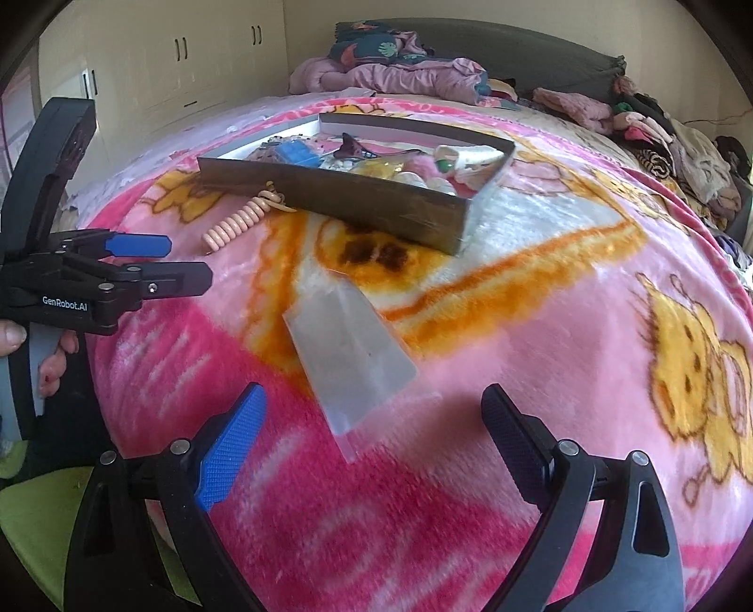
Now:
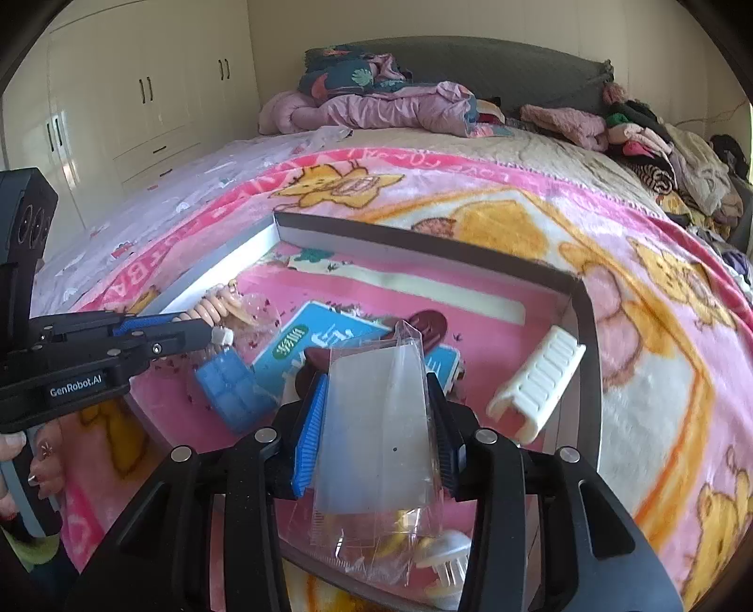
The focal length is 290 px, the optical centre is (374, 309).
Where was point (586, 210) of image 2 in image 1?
[556, 147]
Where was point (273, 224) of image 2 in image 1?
[317, 120]
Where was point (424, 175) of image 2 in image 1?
[427, 115]
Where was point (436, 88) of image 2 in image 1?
[453, 63]
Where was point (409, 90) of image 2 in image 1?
[429, 63]
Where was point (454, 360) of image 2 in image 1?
hidden
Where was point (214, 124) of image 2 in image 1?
[244, 85]
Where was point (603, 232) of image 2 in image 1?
[564, 157]
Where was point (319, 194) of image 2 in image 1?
hidden
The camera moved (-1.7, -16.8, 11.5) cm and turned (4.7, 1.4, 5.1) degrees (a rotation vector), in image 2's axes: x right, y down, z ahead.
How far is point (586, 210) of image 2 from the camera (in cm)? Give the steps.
In image 1: (556, 147)
Lens distortion: too large to triangulate
Estimated depth ≈ 37.4 cm
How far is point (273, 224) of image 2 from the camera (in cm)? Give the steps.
In image 1: (317, 120)
Lens distortion: too large to triangulate
Estimated depth ≈ 28.9 cm
